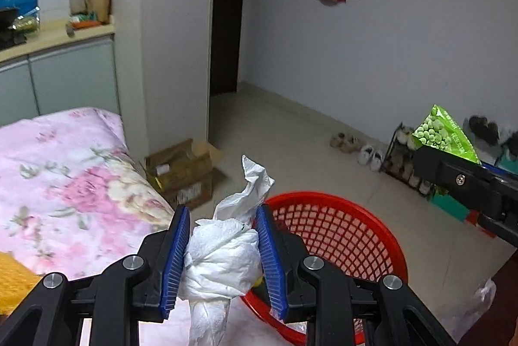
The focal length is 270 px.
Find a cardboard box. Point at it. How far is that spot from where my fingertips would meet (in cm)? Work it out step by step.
Where the fingertips would meet: pixel (219, 217), depth: about 13.1 cm
Cardboard box: pixel (180, 171), depth: about 107.0 cm
Ahead = object depth - fingertip depth = 107.0 - 13.1 = 93.9 cm
Right of the fingertips: about -15.8 cm
Down from the fingertips: about 6.2 cm
Straight-line distance = sqrt(ahead^2 + right^2 + down^2) = sqrt(93.9^2 + (-15.8)^2 + 6.2^2) = 95.4 cm
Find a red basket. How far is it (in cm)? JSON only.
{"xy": [341, 232], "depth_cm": 32.8}
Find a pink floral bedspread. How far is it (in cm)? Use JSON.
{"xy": [53, 191], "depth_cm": 27.4}
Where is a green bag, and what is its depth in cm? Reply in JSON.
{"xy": [440, 132], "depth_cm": 12.2}
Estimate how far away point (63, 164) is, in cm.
32.5
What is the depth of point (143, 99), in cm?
97.7
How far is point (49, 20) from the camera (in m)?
1.178
